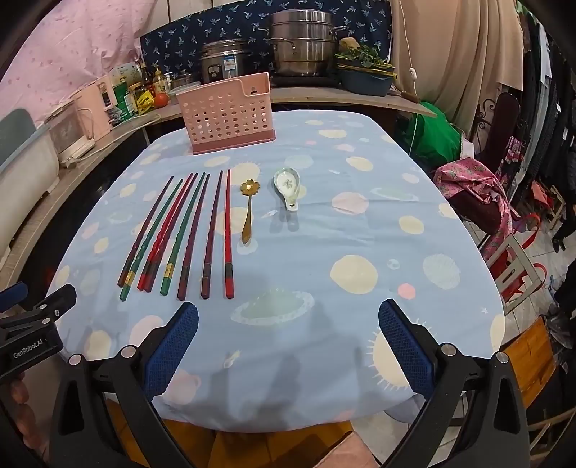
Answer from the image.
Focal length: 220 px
Determine whether pixel (399, 318) is positioned farther from the camera than pixel (275, 190). Write 1 for yes and 0 for no.
Answer: 0
Give me the depth of pixel (273, 367). A rough figure will do. Write numbers in words.
Answer: Sixteen centimetres
Estimate how far from the lens pixel (142, 309) is. A rough figure will do. Write numbers in words.
Answer: Twenty centimetres
Pixel (412, 234) vs pixel (158, 179): is the first one farther from the camera? Write 1 for yes and 0 for no.
Answer: 0
Give the depth of pixel (223, 88) relative to the camera. A rough figure will do. Write numbers in words.
Answer: Thirty-three centimetres
Please give distance of pixel (275, 190) from pixel (158, 179). A rough figure will do. Write numbers in words.
Answer: Twenty-five centimetres
